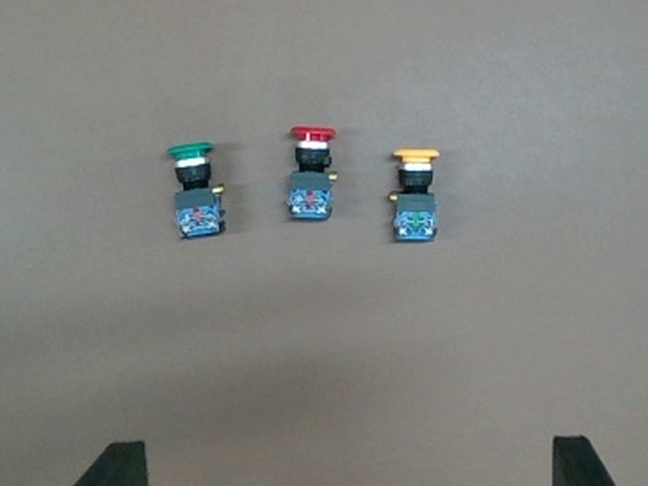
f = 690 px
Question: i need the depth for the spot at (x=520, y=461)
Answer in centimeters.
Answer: 61.7

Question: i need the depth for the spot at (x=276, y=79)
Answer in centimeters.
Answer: 60.5

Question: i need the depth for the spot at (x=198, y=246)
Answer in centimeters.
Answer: 62.3

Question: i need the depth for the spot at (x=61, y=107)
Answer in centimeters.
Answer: 62.2

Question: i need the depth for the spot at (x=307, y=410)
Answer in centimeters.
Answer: 62.8

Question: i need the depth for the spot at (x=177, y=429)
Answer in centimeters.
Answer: 63.8

